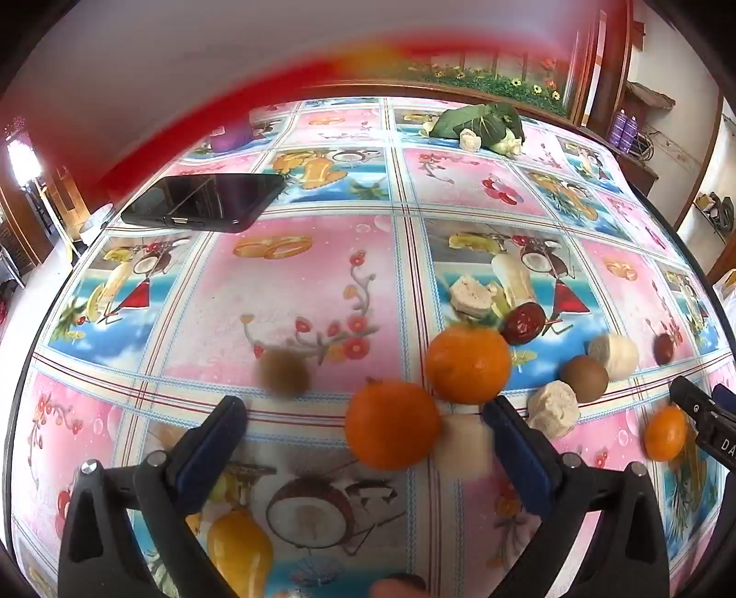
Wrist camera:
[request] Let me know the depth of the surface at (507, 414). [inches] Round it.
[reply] 4
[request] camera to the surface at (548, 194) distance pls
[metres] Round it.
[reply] 0.24
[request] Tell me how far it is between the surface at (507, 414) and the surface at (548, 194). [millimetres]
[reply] 268
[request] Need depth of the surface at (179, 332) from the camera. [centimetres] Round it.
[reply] 14
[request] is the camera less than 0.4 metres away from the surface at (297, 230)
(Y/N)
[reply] Y.
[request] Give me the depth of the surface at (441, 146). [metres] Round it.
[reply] 0.29
